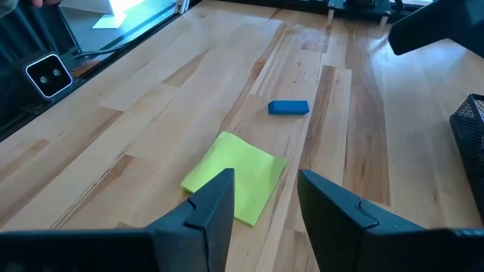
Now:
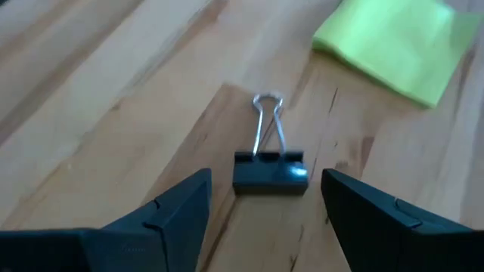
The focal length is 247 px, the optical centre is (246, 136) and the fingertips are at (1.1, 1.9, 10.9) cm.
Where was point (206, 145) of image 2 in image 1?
out of view
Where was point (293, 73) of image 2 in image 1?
[167, 210]
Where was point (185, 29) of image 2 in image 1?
[98, 182]
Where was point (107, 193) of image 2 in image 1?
out of view
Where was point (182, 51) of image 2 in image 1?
[93, 200]
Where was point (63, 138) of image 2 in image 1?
out of view
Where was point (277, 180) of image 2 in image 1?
out of view
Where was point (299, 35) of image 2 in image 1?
[172, 184]
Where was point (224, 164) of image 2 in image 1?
out of view
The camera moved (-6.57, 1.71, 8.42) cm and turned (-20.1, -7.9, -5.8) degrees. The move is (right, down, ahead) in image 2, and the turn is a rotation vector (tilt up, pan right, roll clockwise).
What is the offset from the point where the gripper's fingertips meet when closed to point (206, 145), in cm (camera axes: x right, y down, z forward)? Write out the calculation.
Match in image 1: out of view, so can't triangulate
Depth by eye ≈ 12.5 cm
Right of the camera = (x - centre x) · depth / focal length = (206 - 246) · 12.5 / 247 = -2.0 cm
Down from the camera = (y - centre y) · depth / focal length = (145 - 136) · 12.5 / 247 = 0.5 cm
Offset = (right, down, depth) - fingertips = (-2.0, 0.5, 12.5) - (1.1, 1.9, 10.9) = (-3.1, -1.4, 1.6) cm
If I closed now, would that point be between the fingertips? no
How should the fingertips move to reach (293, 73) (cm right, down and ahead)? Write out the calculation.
Match in image 1: (167, 210)
Lens distortion: small
Corrected for the turn = (167, 210) rotated by (20.1, 7.9, 5.8) degrees = (203, 114)
Disparity in x = 203 - 293 = -90 px
Pixels from centre = 203 - 246 = -43 px
Depth = (focal length · move right - pixels from centre · move ahead) / disparity = (247 · (-6.57) - (-43) · 8.42) / (-90) = (-1622.79 - (-362.06)) / (-90) = -1260.73 / (-90) = 14.0 cm
Right of the camera = (x - centre x) · depth / focal length = (293 - 246) · 14.0 / 247 = 2.7 cm
Down from the camera = (y - centre y) · depth / focal length = (73 - 136) · 14.0 / 247 = -3.6 cm
Offset = (right, down, depth) - fingertips = (2.7, -3.6, 14.0) - (1.1, 1.9, 10.9) = (1.6, -5.5, 3.1) cm
If I closed now, would that point be between the fingertips? no
